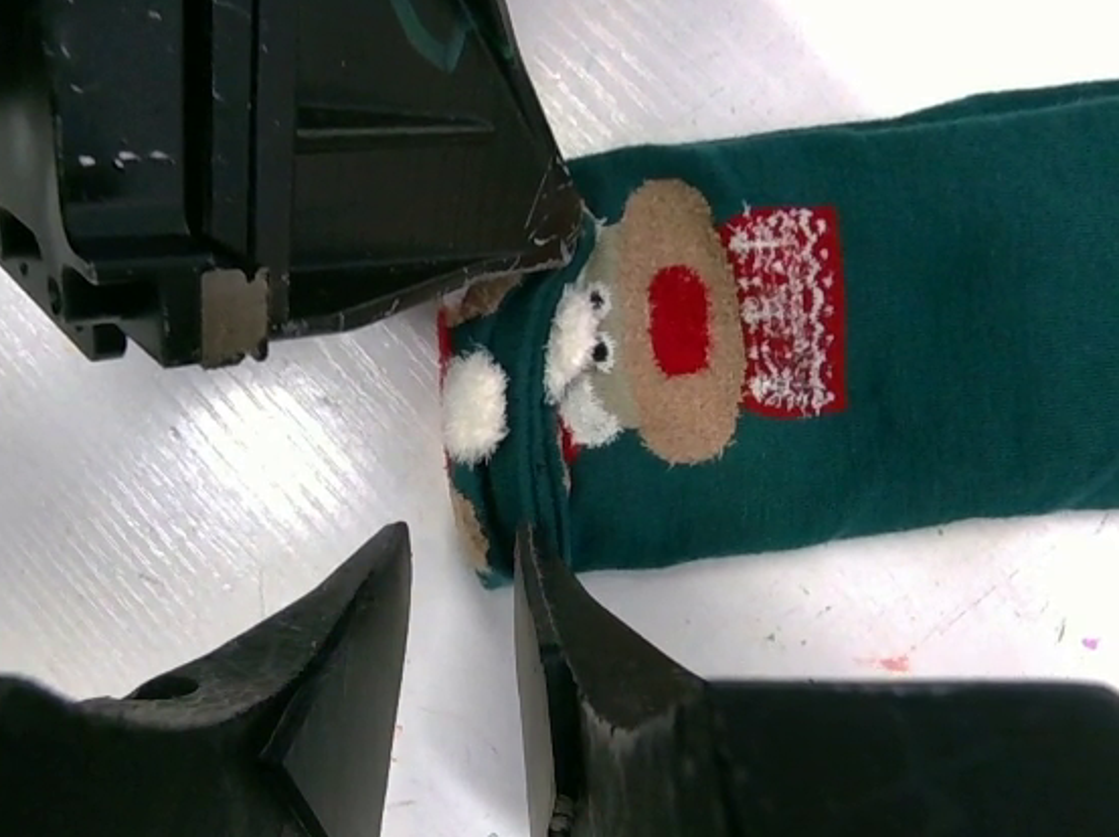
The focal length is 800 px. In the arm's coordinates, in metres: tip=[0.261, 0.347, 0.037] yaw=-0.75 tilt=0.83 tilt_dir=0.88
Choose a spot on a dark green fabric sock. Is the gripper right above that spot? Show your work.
Dark green fabric sock: pixel (810, 336)
Spot straight below the gripper: (468, 533)
Gap right in the picture ≈ 0.068 m
Gap up in the picture ≈ 0.040 m
Picture right, in the arm's axes = (cos(yaw), sin(yaw)) = (cos(-0.75), sin(-0.75)) = (0.732, -0.682)
Picture up, in the arm's axes = (-sin(yaw), cos(yaw)) = (0.682, 0.732)
Move = gap right × picture right + gap up × picture up = 0.068 × (0.732, -0.682) + 0.040 × (0.682, 0.732) = (0.077, -0.017) m
New position = tip + move = (0.261, 0.347) + (0.077, -0.017) = (0.338, 0.330) m
Distance to move = √(0.077² + (-0.017)²) = 0.079 m
Lined up (within 0.02 m)? 0.079 ≥ 0.02, so no
